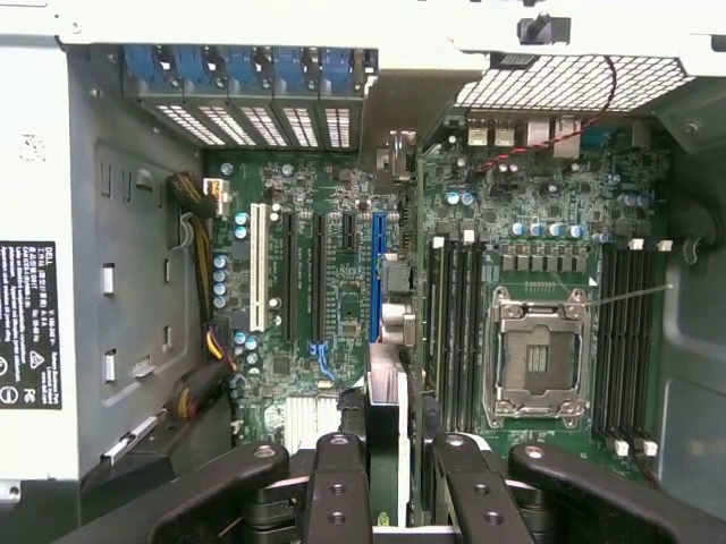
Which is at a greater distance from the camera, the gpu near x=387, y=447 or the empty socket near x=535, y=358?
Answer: empty socket
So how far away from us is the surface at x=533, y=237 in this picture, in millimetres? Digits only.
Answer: 314
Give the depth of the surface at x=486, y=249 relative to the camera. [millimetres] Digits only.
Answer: 312
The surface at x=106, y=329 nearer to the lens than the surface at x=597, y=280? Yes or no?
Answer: Yes
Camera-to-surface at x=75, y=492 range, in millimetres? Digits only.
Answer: 172
